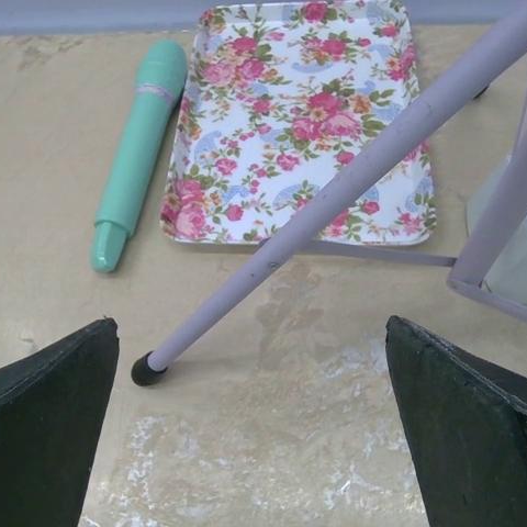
Prompt: Which way should the teal tube slide to reach the nearer side edge of the photo, right or left?
Response: left

Prompt: Swiping the teal tube away from the gripper: left or right, from the camera's view?
Response: left

